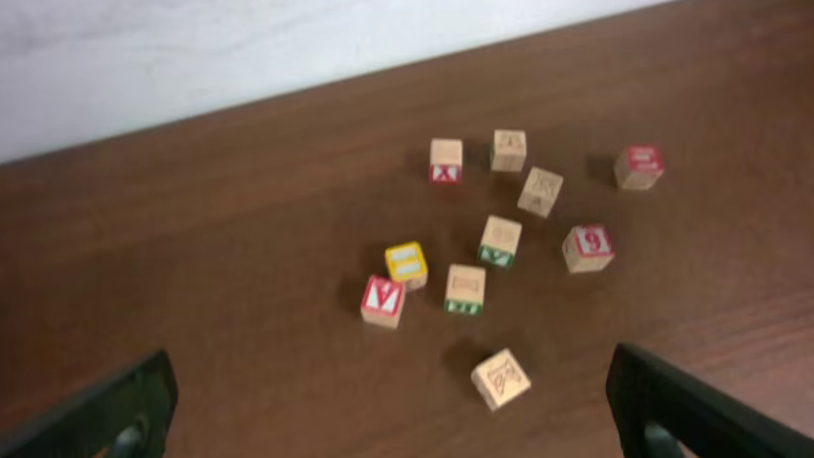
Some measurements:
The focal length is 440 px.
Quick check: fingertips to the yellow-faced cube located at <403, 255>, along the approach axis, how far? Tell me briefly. The approach-axis offset between the TCP and the yellow-faced cube located at <403, 255> is 10.0 in.
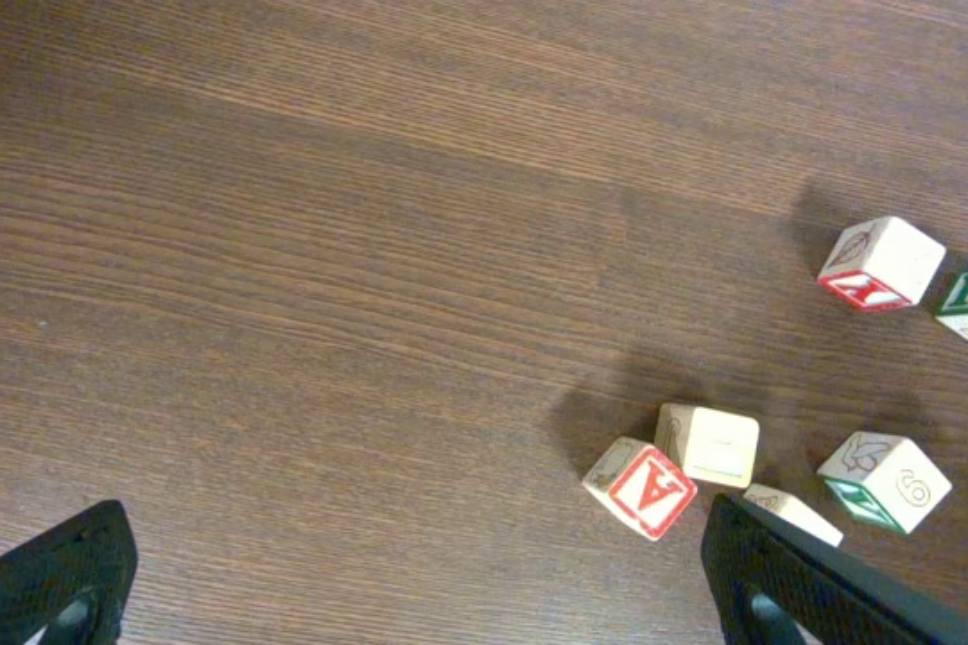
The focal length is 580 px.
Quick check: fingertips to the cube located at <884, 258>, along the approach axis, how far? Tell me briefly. The approach-axis offset between the TCP and the cube located at <884, 258> is 7.1 in.
